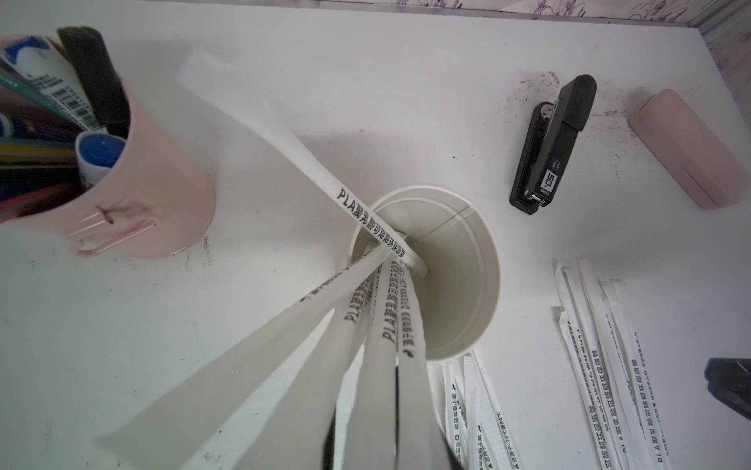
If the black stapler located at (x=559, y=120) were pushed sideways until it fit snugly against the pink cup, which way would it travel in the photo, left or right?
left
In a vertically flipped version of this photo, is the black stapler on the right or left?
right
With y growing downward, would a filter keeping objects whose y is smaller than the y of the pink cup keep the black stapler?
yes
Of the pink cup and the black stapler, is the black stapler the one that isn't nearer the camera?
yes
